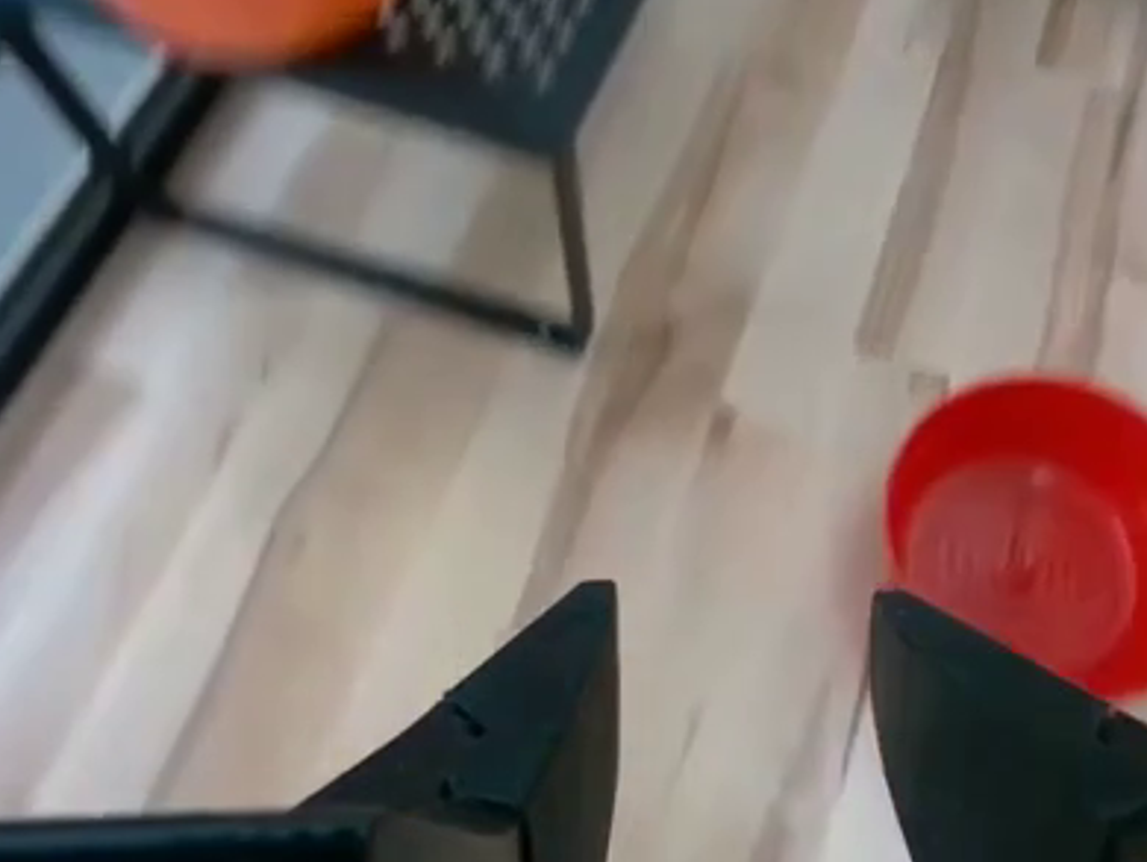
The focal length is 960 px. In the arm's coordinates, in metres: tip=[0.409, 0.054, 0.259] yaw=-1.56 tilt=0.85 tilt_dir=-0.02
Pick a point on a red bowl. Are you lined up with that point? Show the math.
Red bowl: at (1060, 531)
Spot straight below the gripper: (680, 860)
Gap right in the image ≈ 0.146 m
Gap up in the image ≈ 0.115 m
Image right, in the arm's axes = (cos(yaw), sin(yaw)) = (cos(-1.56), sin(-1.56)) = (0.011, -1.000)
Image up, in the arm's axes = (-sin(yaw), cos(yaw)) = (1.000, 0.011)
Move = gap right * image right + gap up * image up = 0.146 * (0.011, -1.000) + 0.115 * (1.000, 0.011) = (0.117, -0.145) m
New position = tip + move = (0.409, 0.054) + (0.117, -0.145) = (0.526, -0.091) m
Length of the move = sqrt(0.117^2 + (-0.145)^2) = 0.186 m
Lined up (within 0.02 m)? 0.186 >= 0.02, so no
